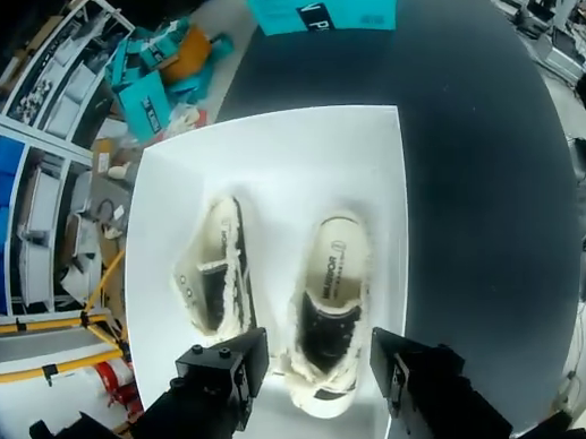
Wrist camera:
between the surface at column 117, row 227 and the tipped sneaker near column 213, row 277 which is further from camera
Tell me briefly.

The farther one is the surface at column 117, row 227.

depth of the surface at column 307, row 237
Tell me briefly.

Roughly 12.3 inches from the viewpoint.

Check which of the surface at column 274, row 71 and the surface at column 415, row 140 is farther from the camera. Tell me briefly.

The surface at column 274, row 71 is further.

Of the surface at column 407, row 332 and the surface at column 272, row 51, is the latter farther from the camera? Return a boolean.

True

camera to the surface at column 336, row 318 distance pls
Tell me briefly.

It's about 8.3 inches away.

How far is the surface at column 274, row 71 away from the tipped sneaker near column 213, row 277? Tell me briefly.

Close to 15.0 inches.

